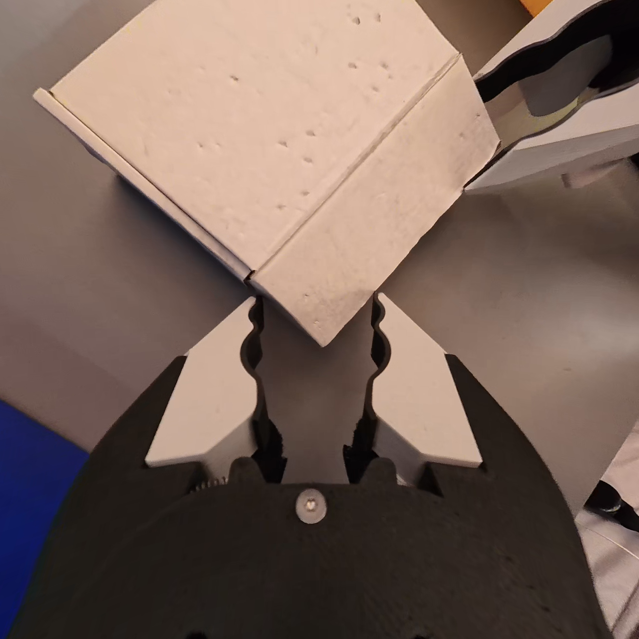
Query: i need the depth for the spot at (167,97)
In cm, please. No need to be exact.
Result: 11 cm
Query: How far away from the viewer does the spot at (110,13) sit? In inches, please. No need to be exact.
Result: 6 in
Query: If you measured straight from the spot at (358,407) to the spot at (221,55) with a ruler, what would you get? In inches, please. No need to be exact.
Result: 8 in
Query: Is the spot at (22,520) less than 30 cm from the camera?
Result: yes
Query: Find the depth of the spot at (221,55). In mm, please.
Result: 112 mm
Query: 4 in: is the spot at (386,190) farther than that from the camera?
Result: yes
